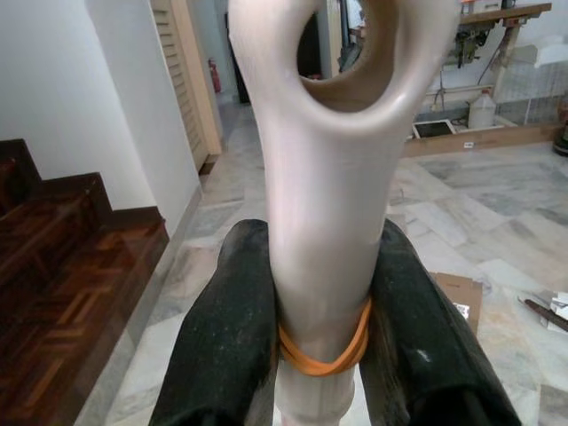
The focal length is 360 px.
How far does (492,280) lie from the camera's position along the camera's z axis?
1151 millimetres

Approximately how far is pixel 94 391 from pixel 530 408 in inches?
40.15

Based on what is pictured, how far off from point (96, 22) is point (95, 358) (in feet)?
3.220

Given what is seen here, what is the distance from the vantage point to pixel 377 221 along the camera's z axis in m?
0.063

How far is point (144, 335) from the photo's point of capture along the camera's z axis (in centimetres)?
112.5

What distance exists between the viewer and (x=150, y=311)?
3.949 feet

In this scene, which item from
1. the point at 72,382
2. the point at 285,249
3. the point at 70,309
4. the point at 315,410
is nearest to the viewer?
the point at 285,249

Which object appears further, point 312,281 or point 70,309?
point 70,309

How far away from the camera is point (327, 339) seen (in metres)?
0.070

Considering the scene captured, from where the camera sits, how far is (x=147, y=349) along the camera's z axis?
1.076 m

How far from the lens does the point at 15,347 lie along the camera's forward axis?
899 millimetres

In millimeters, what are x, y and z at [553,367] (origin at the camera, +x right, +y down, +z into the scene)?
(648, 381, 883)

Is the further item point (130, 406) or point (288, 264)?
point (130, 406)

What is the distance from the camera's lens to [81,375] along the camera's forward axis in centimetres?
84.8

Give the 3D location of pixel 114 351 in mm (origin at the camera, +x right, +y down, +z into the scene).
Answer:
(-470, 381, 980)

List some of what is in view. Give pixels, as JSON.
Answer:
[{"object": "orange rubber band", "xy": [321, 366]}, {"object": "handle", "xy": [324, 177]}]

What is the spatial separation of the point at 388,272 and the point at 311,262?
0.019 meters
